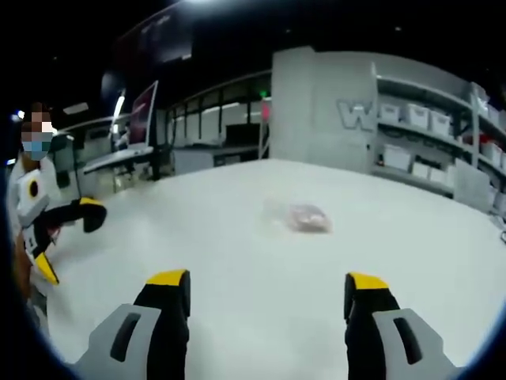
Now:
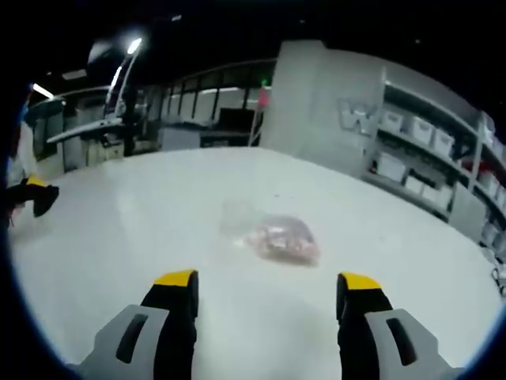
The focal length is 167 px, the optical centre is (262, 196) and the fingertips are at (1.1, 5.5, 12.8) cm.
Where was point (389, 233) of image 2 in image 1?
[399, 219]
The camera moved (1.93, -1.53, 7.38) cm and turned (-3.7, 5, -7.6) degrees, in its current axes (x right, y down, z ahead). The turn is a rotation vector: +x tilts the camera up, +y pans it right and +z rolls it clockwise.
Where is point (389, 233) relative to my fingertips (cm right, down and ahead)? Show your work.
In image 1: (399, 219)
Lens distortion: too large to triangulate
Depth by eye ≈ 24.9 cm
Right of the camera ≈ 24.7 cm
Down from the camera ≈ 7.2 cm
Offset = (right, down, depth) - fingertips = (24.7, 7.2, 24.9) - (1.1, 5.5, 12.8) = (23.6, 1.7, 12.1) cm
Is that point where the fingertips would close? no
